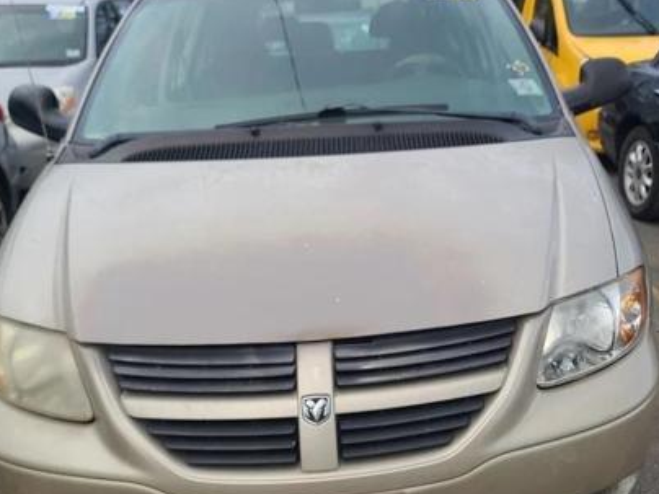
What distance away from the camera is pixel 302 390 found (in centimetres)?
197

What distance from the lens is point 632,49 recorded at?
311 inches

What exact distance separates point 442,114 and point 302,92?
52 centimetres

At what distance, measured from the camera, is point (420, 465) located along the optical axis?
6.47 ft

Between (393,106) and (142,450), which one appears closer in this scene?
(142,450)

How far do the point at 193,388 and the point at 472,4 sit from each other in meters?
2.17

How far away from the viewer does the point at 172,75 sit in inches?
130

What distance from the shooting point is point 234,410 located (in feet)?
6.52

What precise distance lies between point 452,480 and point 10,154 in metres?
4.71

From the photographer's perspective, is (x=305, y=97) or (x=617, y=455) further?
(x=305, y=97)

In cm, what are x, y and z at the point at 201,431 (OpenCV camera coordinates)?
(-30, 43, 202)

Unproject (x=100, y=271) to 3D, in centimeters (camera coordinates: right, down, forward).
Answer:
(-59, 6, 225)

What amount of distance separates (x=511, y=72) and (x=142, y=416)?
194 cm

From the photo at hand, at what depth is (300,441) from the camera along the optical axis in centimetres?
197

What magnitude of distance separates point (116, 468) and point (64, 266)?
1.91 feet

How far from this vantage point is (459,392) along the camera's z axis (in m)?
2.00

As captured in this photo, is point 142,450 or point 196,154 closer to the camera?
point 142,450

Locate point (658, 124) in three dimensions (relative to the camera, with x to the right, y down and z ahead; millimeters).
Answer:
(2203, -821, 5694)

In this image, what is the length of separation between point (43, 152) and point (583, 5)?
527 centimetres

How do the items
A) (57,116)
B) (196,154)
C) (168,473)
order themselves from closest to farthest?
1. (168,473)
2. (196,154)
3. (57,116)

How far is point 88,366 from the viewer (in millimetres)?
2100

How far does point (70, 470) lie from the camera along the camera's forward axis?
206 centimetres

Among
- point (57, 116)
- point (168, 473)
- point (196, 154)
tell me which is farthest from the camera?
point (57, 116)
